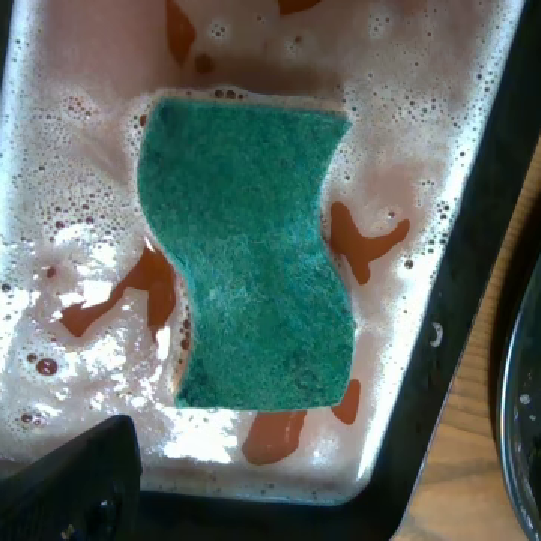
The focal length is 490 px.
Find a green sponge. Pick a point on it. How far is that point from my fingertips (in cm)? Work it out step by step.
Where the fingertips would meet: at (331, 444), depth ≈ 9.5 cm
Green sponge: at (253, 263), depth ≈ 17.6 cm
Forward = object depth - fingertip depth = 17.6 - 9.5 = 8.1 cm
Right of the fingertips ≈ -2.9 cm
Down from the fingertips ≈ -3.7 cm
Distance = sqrt(forward^2 + right^2 + down^2) = sqrt(8.1^2 + (-2.9)^2 + (-3.7)^2) = 9.4 cm
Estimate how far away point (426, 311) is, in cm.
21.8
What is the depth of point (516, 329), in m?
0.220
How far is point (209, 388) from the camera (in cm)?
18.4
